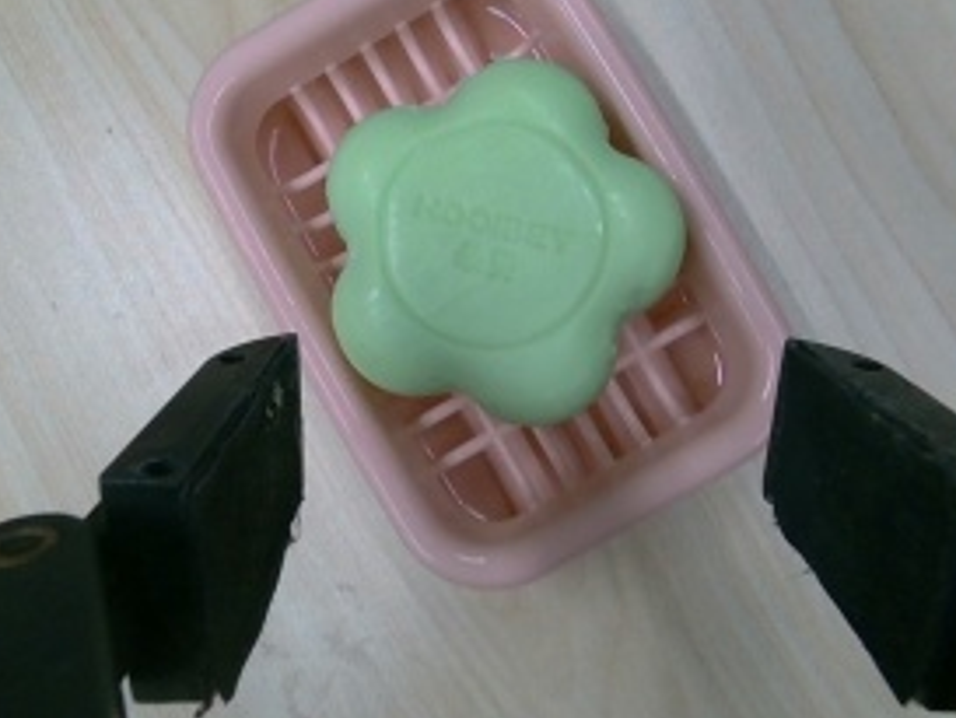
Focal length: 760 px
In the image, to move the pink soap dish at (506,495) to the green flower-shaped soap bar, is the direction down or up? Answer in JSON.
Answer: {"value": "up"}
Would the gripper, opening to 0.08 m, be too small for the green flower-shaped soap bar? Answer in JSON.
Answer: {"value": false}
